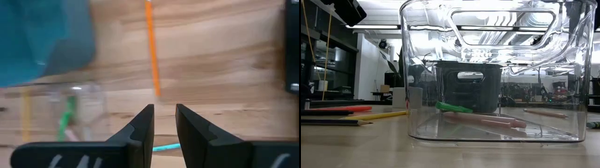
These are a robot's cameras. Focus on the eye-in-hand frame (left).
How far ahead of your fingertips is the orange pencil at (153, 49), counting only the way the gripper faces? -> Roughly 18 cm
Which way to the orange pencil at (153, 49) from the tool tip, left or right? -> Left
